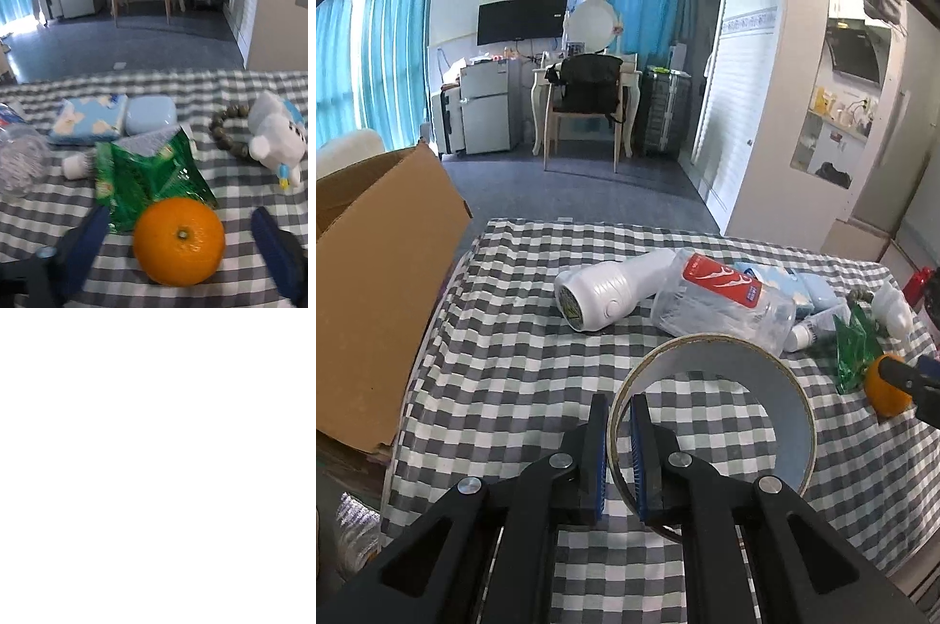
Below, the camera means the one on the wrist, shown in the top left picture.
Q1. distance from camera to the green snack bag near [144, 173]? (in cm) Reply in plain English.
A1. Relative to the camera, the green snack bag near [144, 173] sits at a depth of 15.6 cm.

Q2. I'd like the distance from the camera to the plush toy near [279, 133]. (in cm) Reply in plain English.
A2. The camera sees the plush toy near [279, 133] at a depth of 14.7 cm.

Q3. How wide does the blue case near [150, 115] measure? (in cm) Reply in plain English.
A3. Edge to edge, the blue case near [150, 115] spans 4.8 cm.

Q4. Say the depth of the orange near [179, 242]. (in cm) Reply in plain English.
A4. The orange near [179, 242] is at a depth of 10.9 cm.

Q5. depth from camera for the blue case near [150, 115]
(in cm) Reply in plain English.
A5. The depth at the blue case near [150, 115] is 20.4 cm.

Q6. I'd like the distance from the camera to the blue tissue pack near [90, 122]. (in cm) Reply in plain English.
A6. From where the picture was taken, the blue tissue pack near [90, 122] is about 19.7 cm away.

